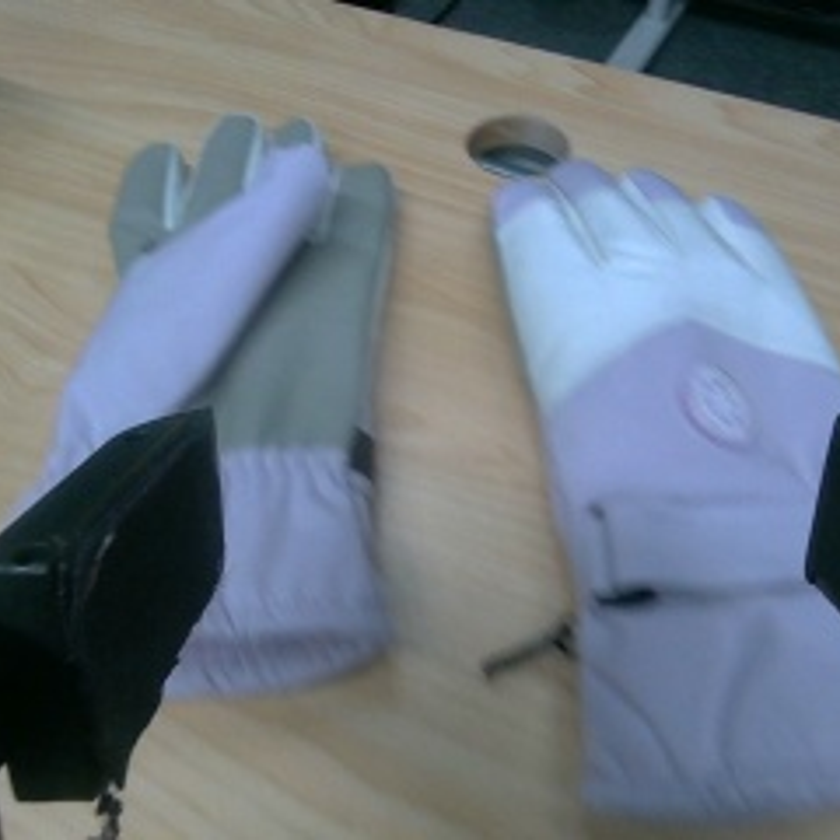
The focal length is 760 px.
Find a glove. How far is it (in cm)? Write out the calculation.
Position in the image: (236, 330)
Edge pixels: (62, 403), (370, 408)
Size in pixels = sqrt((370 - 62)**2 + (408 - 403)**2) = 308 px
Real size ~ 9.8 cm
Distance from the camera = focal length * real size / size in pixels = 760 * 9.8 / 308 = 24.2 cm
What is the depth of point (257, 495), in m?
0.225
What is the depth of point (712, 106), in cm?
38.4
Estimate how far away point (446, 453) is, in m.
0.265
